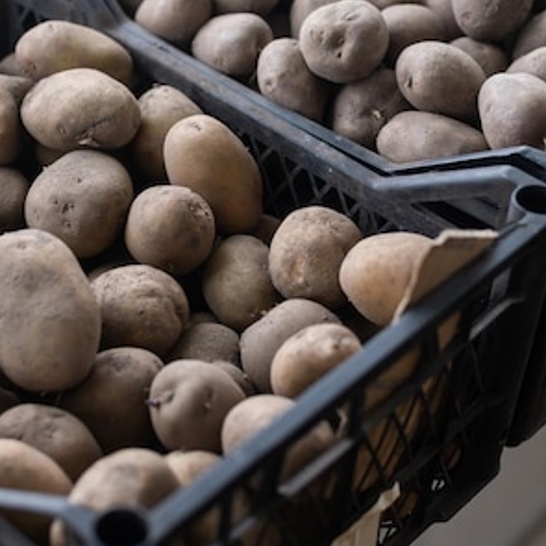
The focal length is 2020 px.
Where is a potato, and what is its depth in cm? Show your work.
Pixel: (36, 310)
Edge pixels: (4, 235), (67, 387)
Size in the image = √((67 - 4)² + (387 - 235)²) = 165 px
Physical size ≈ 9.3 cm
Distance from the camera = focal length · physical size / size in the image = 2020 · 9.3 / 165 = 113.9 cm
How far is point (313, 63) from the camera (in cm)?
131.9
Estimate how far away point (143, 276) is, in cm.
122.6
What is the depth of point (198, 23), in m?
1.39
